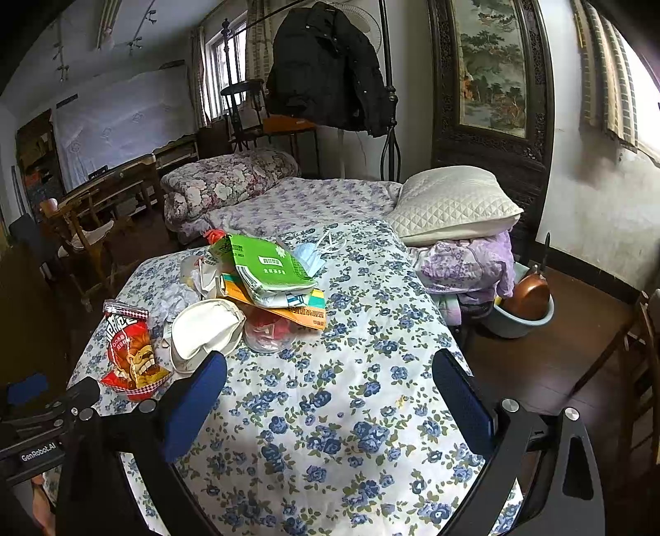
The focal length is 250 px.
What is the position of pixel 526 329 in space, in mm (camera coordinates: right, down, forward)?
(680, 169, 682)

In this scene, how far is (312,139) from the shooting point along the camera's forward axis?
1.672m

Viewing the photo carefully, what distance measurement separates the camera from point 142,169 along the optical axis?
1.359 m

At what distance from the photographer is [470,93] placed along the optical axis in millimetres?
794

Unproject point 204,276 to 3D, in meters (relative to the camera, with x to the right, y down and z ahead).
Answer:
(-0.117, -0.005, 0.215)

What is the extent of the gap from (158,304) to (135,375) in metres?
0.150

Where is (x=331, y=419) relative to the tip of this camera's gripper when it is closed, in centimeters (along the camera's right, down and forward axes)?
(0.0, 7.0, 4.6)

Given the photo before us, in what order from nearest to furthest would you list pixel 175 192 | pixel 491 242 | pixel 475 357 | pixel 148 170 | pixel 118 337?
pixel 118 337, pixel 491 242, pixel 475 357, pixel 175 192, pixel 148 170

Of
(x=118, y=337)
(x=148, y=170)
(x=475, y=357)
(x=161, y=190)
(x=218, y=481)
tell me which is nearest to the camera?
(x=218, y=481)

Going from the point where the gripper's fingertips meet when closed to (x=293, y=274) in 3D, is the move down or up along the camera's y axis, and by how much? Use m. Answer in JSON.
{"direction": "up", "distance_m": 0.042}

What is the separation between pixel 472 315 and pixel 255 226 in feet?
2.479

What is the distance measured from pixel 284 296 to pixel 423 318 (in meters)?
0.146

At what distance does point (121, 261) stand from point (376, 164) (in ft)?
6.660

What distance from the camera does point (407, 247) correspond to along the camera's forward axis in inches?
22.97

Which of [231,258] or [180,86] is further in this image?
[180,86]

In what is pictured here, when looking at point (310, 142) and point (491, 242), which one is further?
point (310, 142)

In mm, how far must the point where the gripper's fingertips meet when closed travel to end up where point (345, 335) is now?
118

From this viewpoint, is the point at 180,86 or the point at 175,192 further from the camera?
the point at 180,86

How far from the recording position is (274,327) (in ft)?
0.740

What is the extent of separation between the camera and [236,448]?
15.6cm

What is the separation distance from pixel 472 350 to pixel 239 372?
82.4 centimetres

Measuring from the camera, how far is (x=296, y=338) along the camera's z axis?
9.70 inches

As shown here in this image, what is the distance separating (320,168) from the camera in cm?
178.3

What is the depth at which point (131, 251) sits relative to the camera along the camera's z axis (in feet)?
5.566

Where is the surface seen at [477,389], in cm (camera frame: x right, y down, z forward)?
(5.2, 3.8, 7.3)

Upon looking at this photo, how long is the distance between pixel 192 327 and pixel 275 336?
87 mm

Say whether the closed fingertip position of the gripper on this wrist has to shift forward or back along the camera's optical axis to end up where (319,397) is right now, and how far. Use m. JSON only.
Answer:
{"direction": "forward", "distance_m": 0.064}
